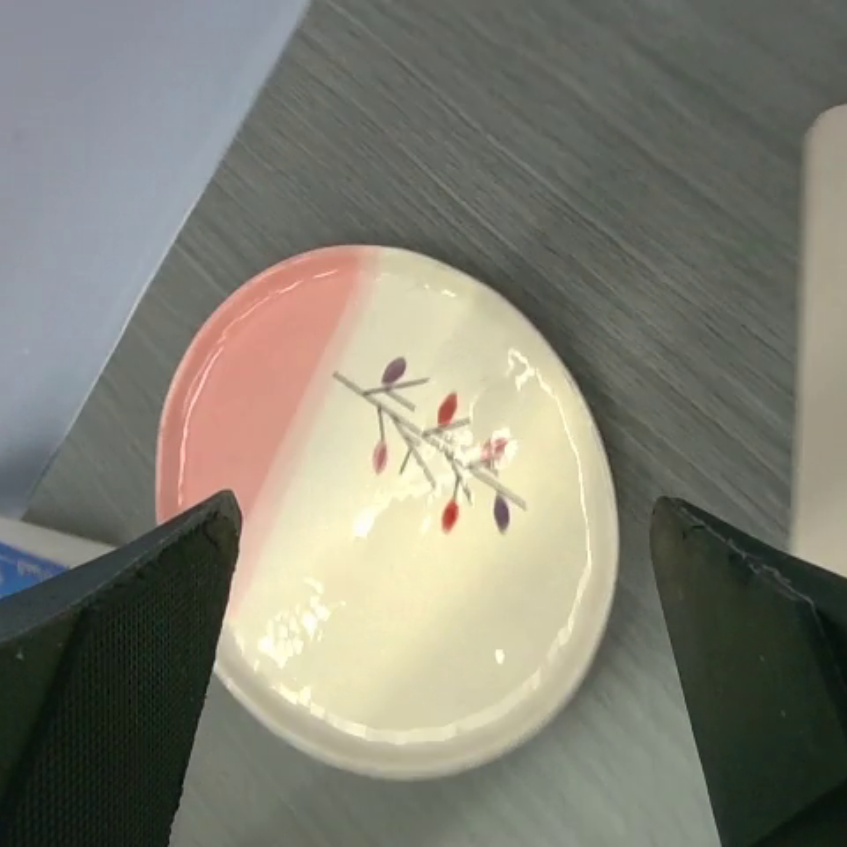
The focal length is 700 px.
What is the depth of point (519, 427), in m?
0.25
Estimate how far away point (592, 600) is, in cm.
24.1
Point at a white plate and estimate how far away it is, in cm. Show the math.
Location: (417, 613)
Opposite edges: (299, 258), (484, 762)
Apparent size = √((484 − 299)² + (762 − 258)²) = 537 px
True size ≈ 20.8 cm
Distance from the camera = focal length × true size / apparent size = 700 × 20.8 / 537 = 27.1 cm
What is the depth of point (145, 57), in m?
0.27
